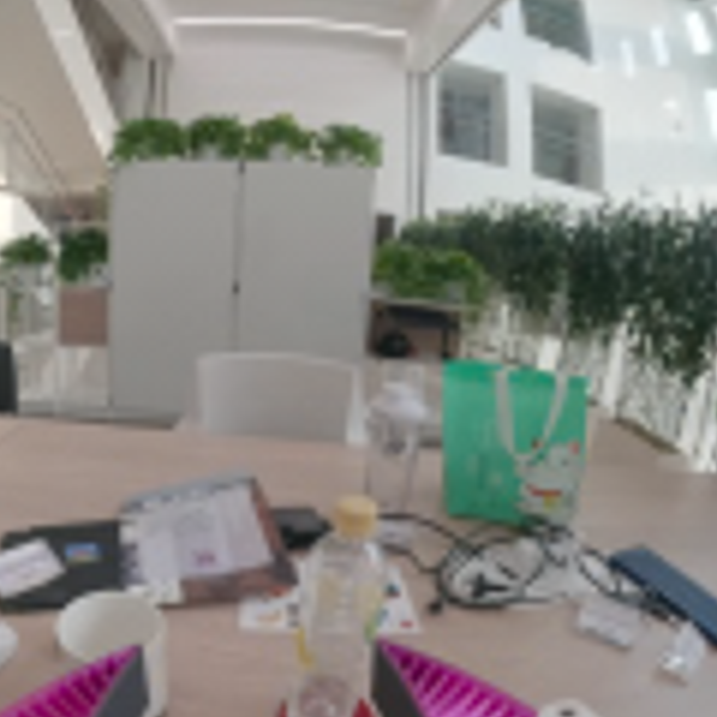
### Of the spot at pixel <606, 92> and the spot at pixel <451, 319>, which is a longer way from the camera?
the spot at pixel <606, 92>

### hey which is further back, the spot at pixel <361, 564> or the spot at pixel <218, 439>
the spot at pixel <218, 439>

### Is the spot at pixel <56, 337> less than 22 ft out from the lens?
yes

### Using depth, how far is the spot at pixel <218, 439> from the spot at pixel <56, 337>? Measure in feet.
around 8.5 ft

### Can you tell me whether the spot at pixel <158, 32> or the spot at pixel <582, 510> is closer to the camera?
the spot at pixel <582, 510>

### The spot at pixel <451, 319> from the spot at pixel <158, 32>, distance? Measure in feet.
around 21.5 ft

